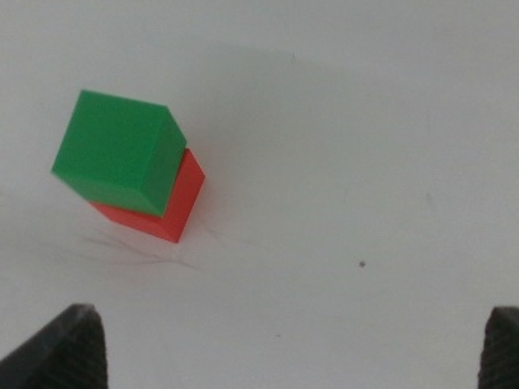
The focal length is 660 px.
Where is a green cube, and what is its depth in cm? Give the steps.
Location: (121, 147)
Edge pixels: (64, 134), (177, 169)
Apparent size = sqrt((177 - 64)^2 + (169 - 134)^2) = 118 px
Physical size: about 6.5 cm
Distance from the camera = focal length * physical size / apparent size = 660 * 6.5 / 118 = 36.4 cm
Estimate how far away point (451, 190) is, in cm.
43.4
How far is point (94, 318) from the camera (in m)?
0.113
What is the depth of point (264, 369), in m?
0.409
